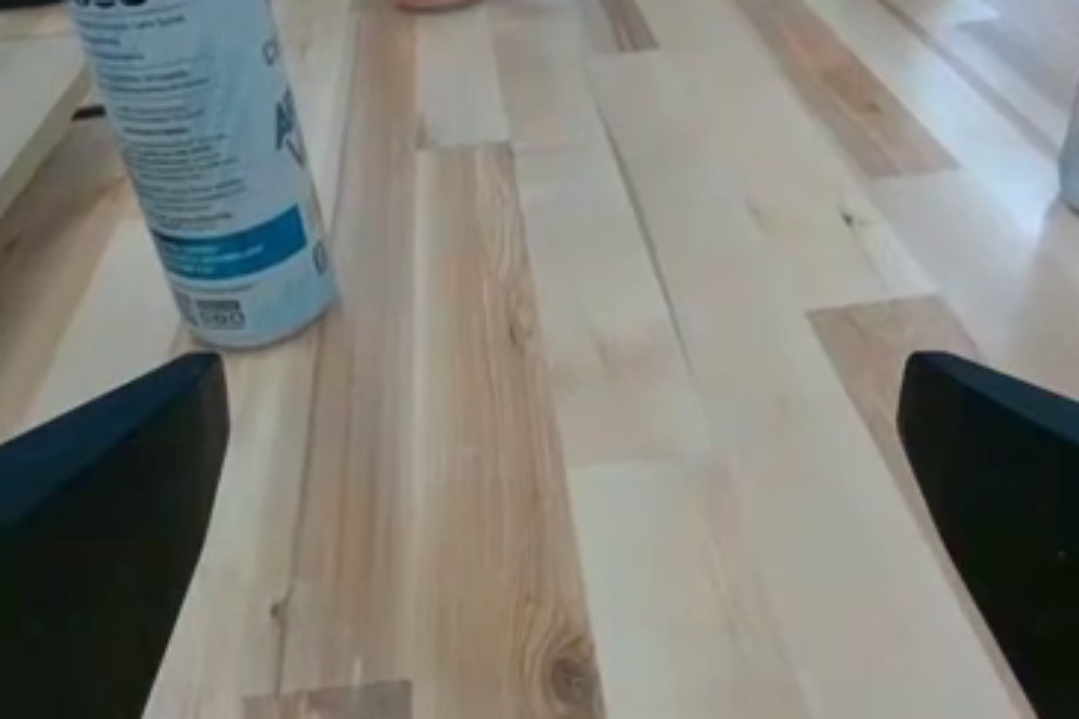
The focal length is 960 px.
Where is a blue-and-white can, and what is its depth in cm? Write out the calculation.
Position in the image: (190, 89)
Edge pixels: (111, 119), (286, 79)
Size in pixels = √((286 − 111)² + (119 − 79)²) = 180 px
True size ≈ 5.3 cm
Depth = focal length × true size / size in pixels = 960 × 5.3 / 180 = 28.3 cm
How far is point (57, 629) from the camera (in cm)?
7.2
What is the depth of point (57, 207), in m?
0.429
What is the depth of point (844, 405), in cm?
27.8
